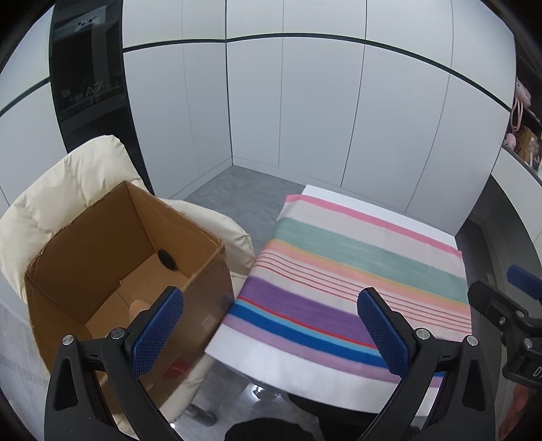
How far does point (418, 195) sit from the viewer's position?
102.5 centimetres

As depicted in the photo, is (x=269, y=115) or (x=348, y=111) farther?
(x=269, y=115)

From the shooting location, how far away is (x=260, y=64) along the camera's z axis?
1.000m

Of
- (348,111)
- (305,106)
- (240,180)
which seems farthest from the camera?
(240,180)

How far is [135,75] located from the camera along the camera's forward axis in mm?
638

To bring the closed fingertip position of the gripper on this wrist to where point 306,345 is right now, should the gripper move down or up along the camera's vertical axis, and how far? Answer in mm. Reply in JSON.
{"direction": "down", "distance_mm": 160}

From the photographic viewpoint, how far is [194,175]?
1.355 m

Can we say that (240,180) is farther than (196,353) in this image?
Yes

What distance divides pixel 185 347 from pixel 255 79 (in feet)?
4.664

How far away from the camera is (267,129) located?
4.289 ft

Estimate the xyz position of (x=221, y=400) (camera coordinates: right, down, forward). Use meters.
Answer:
(-0.170, 0.610, 0.538)

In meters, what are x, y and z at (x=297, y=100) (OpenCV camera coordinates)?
(0.170, -0.775, 1.071)

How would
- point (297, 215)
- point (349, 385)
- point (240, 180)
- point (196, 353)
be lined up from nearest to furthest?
point (349, 385)
point (196, 353)
point (297, 215)
point (240, 180)

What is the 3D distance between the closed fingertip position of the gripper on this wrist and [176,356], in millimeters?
220

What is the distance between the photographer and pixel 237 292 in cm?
42.5

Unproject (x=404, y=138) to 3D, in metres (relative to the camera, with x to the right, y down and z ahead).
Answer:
(0.740, -0.495, 0.882)

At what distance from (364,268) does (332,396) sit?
0.897 ft

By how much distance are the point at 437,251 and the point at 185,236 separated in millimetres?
626

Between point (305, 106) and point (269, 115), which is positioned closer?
point (305, 106)

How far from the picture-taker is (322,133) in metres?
1.136

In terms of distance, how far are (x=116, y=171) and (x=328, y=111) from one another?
1092mm

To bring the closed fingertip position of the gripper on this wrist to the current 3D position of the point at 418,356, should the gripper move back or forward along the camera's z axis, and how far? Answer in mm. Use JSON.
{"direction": "back", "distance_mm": 82}

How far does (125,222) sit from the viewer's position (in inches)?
14.33

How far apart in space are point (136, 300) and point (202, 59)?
51.87 inches

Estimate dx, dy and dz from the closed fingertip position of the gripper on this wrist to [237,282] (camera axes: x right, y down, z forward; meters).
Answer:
(-0.070, 0.084, 0.319)

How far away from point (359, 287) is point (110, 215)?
1.714 feet

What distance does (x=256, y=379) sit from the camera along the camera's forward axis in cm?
26.8
